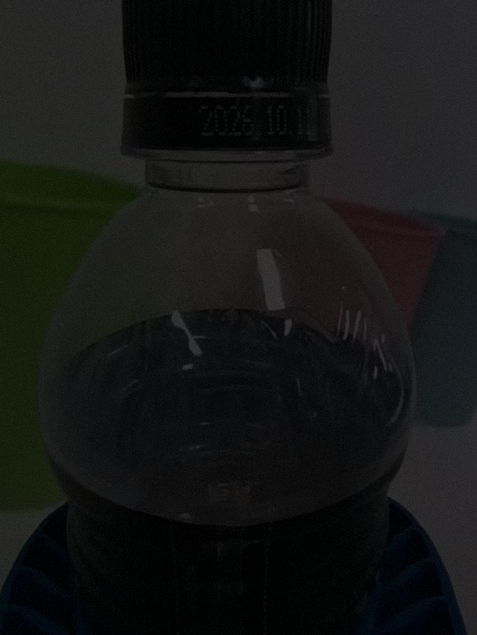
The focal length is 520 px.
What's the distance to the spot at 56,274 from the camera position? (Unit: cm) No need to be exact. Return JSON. {"value_cm": 30}
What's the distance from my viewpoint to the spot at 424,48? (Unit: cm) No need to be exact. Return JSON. {"value_cm": 57}
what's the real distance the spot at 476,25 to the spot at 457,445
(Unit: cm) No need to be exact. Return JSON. {"value_cm": 46}
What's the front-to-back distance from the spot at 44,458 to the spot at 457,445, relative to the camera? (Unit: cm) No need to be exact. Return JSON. {"value_cm": 21}
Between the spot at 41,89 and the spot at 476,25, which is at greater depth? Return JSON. {"value": "spot at 476,25"}
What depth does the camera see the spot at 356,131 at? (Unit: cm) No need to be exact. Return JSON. {"value_cm": 57}
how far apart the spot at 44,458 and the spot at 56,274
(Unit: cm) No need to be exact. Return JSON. {"value_cm": 13}
